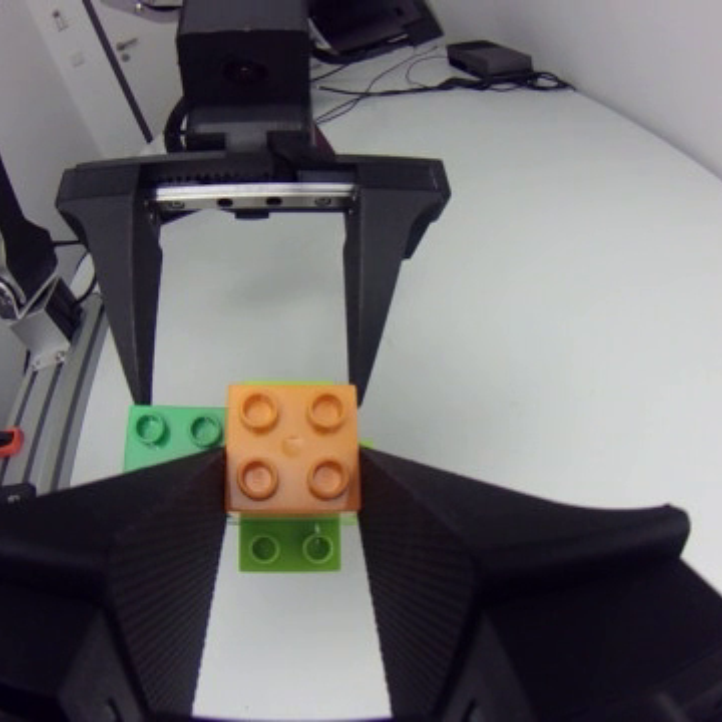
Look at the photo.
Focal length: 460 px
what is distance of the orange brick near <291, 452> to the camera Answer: From the look of it, the orange brick near <291, 452> is 10.9 cm from the camera.
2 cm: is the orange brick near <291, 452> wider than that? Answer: Yes
